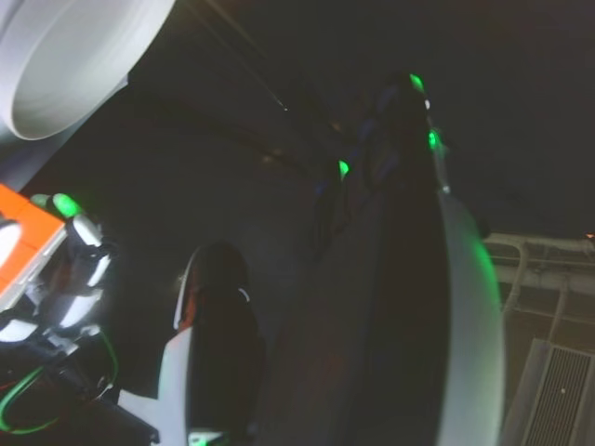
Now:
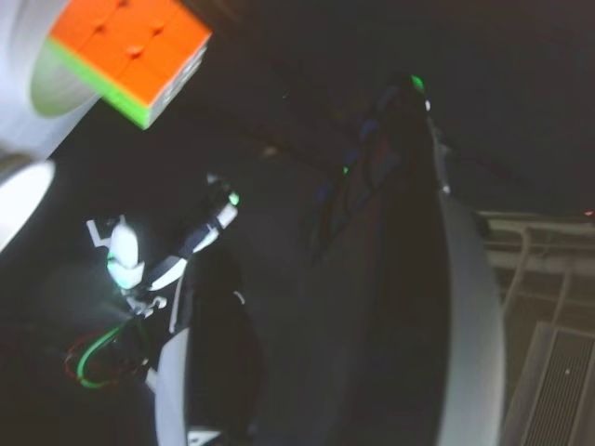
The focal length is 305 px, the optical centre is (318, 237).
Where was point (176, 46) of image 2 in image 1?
moved
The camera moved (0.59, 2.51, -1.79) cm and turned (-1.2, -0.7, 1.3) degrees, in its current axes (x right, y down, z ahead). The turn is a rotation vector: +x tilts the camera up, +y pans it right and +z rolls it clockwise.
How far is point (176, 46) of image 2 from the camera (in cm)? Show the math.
Match in image 1: it moved, so can't triangulate
Estimated depth ≈ 27.9 cm
